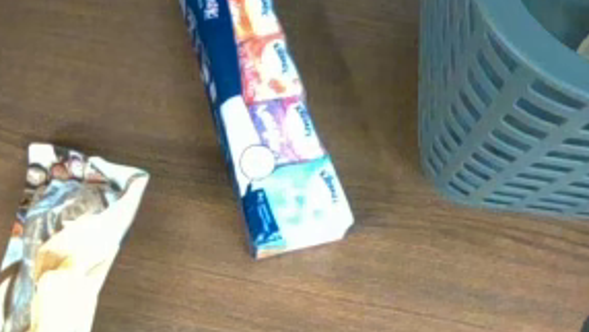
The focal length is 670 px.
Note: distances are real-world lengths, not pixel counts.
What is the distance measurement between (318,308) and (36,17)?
353 mm

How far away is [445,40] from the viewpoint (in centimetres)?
41.8

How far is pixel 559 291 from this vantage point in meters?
0.535

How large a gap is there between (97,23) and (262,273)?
0.266 metres

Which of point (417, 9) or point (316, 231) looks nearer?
point (316, 231)

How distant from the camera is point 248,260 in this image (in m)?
0.520

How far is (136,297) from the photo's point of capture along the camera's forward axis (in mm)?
502

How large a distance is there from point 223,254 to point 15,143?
19.6 centimetres

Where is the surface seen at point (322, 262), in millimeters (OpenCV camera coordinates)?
(20, 74, 525)

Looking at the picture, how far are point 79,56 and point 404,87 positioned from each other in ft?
0.935

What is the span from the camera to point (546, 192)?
18.18 inches

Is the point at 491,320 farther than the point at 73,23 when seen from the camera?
No

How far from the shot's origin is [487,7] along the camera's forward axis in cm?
28.6

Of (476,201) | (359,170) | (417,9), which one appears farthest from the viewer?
(417,9)

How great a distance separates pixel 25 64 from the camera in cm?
56.1

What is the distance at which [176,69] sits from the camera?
573 mm

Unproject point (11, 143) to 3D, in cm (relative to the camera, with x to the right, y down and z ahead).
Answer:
(-23.4, -1.9, 53.4)

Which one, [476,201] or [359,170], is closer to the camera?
[476,201]

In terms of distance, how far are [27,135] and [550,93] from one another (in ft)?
1.335

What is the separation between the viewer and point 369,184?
552 millimetres

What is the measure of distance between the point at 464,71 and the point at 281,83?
168 millimetres

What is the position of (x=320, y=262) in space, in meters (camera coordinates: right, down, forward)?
(0.018, 0.074, 0.525)

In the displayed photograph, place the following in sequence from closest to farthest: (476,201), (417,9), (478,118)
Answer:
(478,118)
(476,201)
(417,9)
